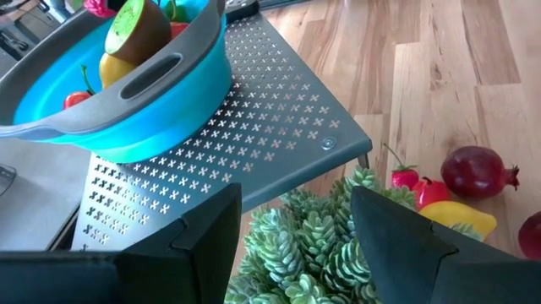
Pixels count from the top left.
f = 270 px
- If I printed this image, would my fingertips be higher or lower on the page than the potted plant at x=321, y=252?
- In the image, the fingertips appear higher than the potted plant at x=321, y=252.
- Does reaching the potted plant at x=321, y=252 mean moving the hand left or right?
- Hmm, right.
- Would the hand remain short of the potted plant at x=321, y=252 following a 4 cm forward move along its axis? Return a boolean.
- False
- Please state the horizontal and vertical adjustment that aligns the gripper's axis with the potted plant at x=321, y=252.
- Go 1.5 cm to the right and 4.1 cm down.
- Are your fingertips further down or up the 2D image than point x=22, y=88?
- In the 2D image, the fingertips appear further down.
